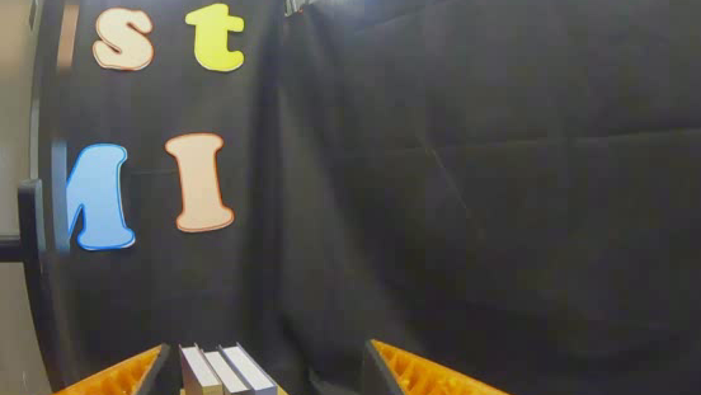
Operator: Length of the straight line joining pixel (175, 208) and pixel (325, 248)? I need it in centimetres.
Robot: 45.5
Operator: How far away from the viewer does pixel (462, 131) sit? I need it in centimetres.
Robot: 88.1
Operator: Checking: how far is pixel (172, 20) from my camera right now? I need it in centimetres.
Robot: 115.9
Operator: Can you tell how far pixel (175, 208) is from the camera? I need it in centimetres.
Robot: 113.3
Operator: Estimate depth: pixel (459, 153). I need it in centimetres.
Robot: 89.1
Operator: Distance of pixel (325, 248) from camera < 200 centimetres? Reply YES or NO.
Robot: YES
